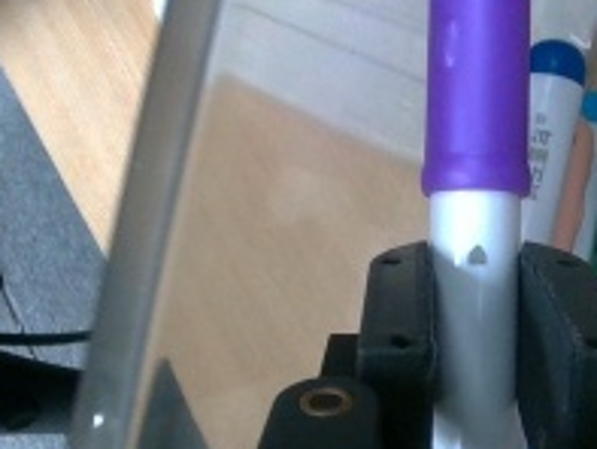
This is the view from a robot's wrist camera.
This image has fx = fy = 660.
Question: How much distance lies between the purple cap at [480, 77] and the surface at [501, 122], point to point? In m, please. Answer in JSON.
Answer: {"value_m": 0.007}

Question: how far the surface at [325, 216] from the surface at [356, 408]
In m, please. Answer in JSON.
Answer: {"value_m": 0.150}

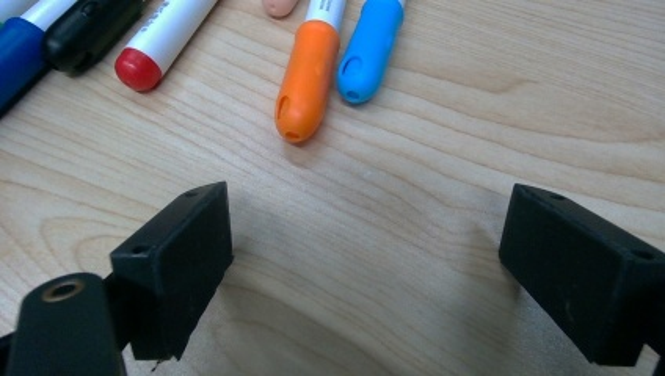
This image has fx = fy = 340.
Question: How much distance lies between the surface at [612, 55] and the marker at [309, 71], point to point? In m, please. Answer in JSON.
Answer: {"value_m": 0.126}

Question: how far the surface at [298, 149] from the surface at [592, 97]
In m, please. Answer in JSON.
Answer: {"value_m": 0.113}

